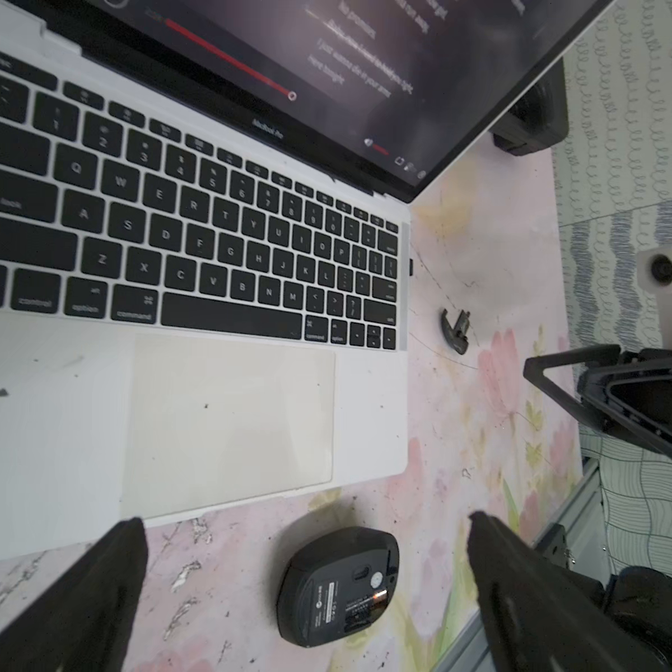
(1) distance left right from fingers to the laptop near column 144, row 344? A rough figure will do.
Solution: 82 millimeters left.
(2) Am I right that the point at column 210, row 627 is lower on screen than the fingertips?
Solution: Yes.
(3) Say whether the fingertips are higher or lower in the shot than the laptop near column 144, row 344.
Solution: Lower.
